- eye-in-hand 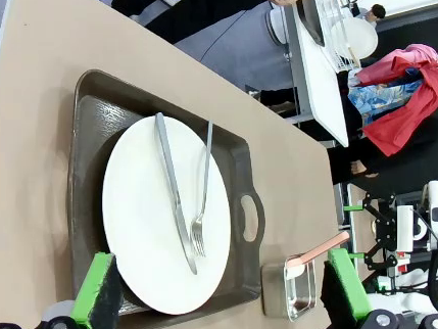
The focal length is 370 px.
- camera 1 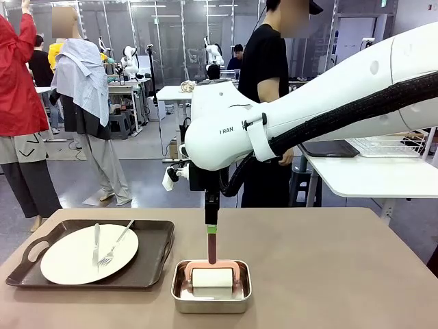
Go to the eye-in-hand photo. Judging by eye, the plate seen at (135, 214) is 420 millimeters from the camera.
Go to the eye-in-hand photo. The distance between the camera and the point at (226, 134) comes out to 625 millimeters.
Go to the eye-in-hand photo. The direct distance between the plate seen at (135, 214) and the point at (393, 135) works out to 1782 millimeters.
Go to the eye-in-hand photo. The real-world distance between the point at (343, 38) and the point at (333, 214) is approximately 933 millimeters.
